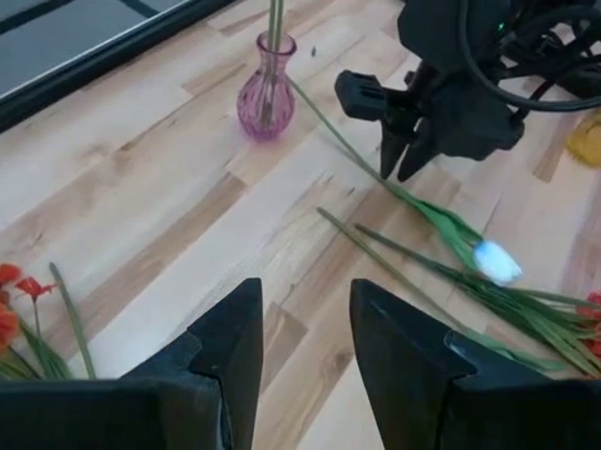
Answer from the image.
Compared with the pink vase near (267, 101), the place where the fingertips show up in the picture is lower.
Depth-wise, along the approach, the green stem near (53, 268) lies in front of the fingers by 21.6 cm.
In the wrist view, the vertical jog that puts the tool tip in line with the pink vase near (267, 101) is 3.6 cm up.
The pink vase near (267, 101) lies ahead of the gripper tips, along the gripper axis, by 33.1 cm.
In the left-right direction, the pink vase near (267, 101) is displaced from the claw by 1.4 cm to the left.
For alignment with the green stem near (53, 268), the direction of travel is left.
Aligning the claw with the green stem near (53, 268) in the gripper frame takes 19.6 cm to the left and 9.4 cm down.
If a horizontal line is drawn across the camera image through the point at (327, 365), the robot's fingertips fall above it.
